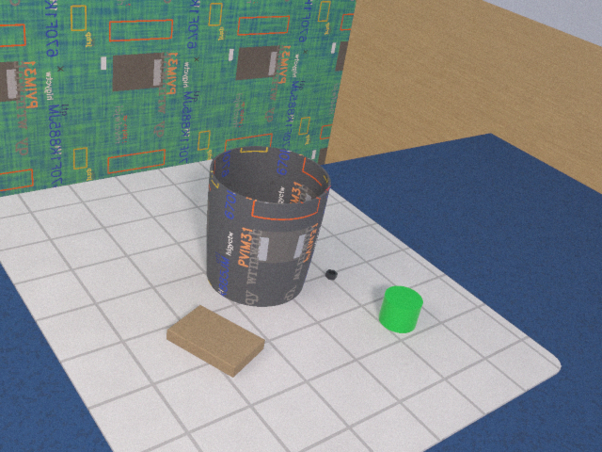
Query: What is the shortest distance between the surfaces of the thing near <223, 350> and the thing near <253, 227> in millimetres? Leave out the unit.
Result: 31
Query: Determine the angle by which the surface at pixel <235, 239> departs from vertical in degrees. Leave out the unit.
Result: 3
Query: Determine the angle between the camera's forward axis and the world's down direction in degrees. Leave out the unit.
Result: 59
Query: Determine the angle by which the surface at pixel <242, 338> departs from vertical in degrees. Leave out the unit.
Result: 90
